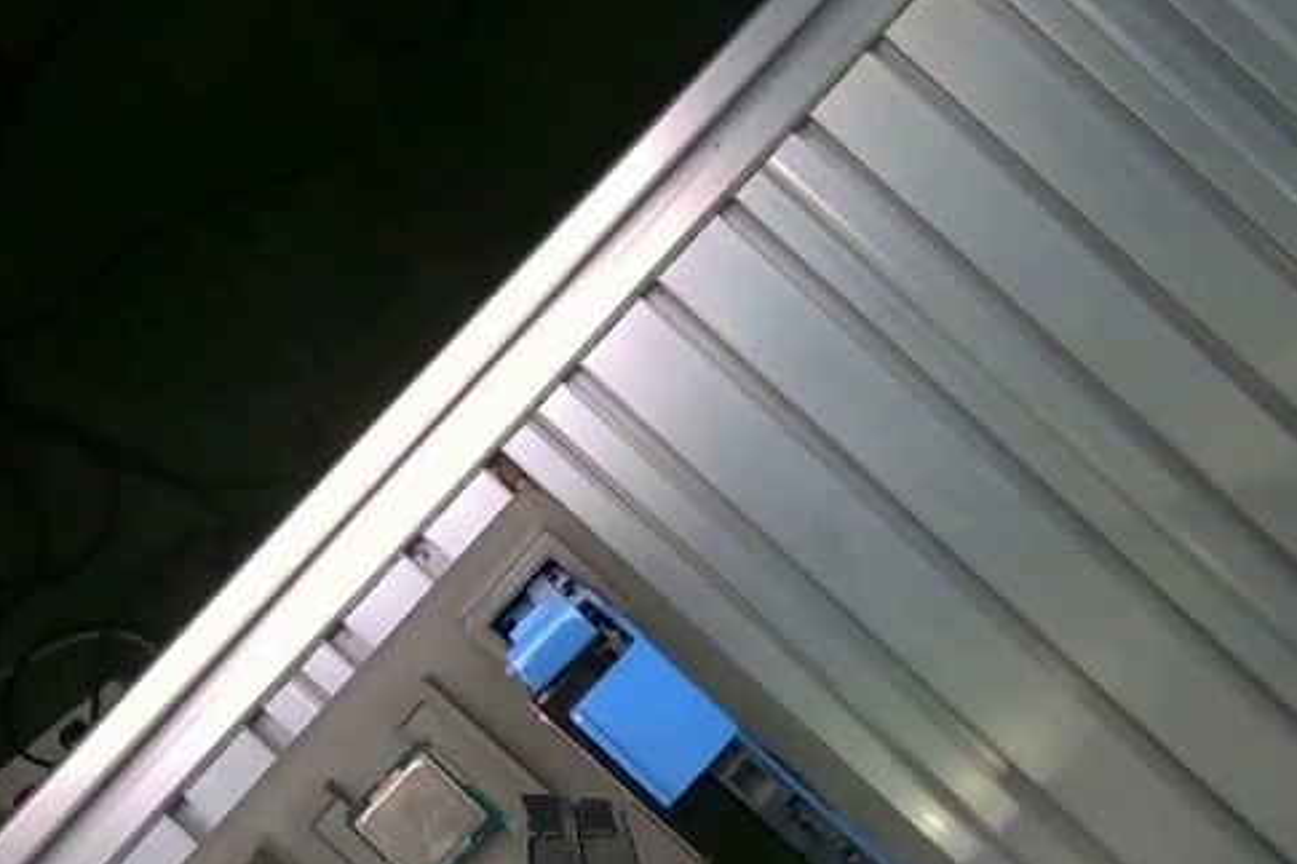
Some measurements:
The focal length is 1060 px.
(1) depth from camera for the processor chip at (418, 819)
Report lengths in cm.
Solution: 33.7
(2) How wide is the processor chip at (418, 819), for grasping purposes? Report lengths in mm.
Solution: 37
